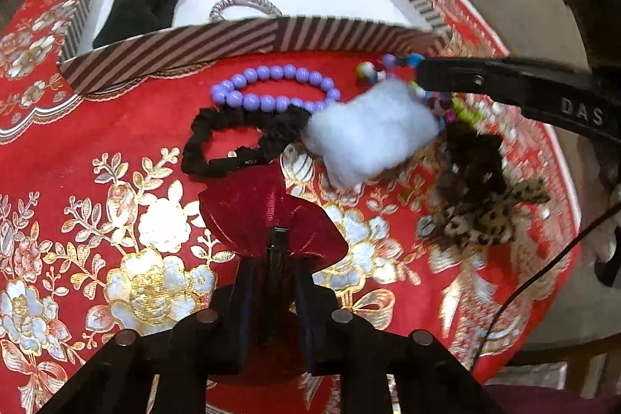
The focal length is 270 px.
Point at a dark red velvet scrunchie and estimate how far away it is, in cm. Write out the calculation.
Pixel: (267, 215)
Edges: (234, 254), (299, 197)
Span in pixels = sqrt((299 - 234)^2 + (254 - 197)^2) = 86 px
Physical span ≈ 4.2 cm
Depth = focal length * physical span / span in pixels = 270 * 4.2 / 86 = 13.2 cm
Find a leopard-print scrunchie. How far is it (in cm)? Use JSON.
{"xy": [493, 223], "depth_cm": 12.2}
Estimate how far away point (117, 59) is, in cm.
12.9
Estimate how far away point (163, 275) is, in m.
0.128
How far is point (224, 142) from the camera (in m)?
0.150
